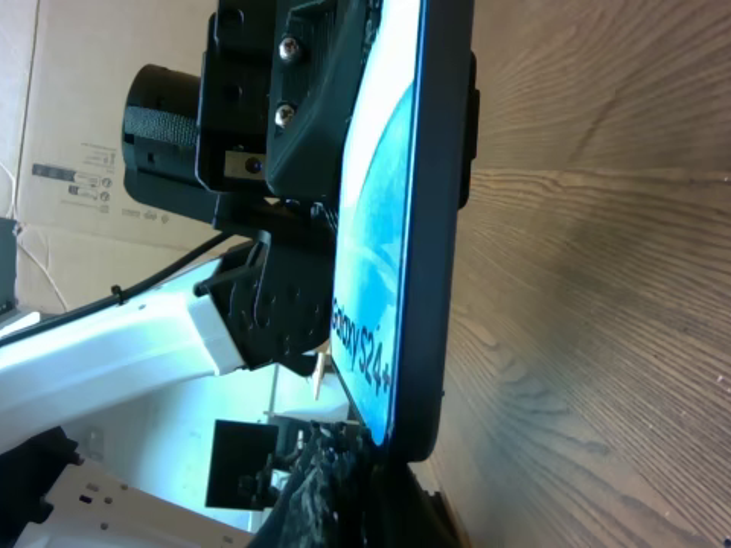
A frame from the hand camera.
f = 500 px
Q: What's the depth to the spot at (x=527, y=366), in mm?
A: 397 millimeters from the camera.
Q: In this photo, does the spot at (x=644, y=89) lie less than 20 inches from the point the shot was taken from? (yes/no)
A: Yes
